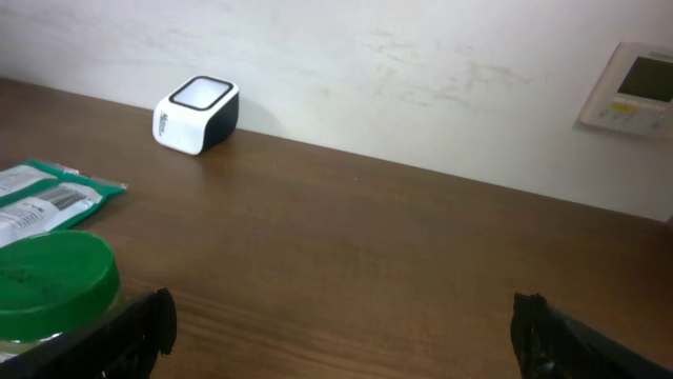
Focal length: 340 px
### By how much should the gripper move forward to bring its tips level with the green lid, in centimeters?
8.1

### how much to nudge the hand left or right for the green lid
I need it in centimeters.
left by 15.6

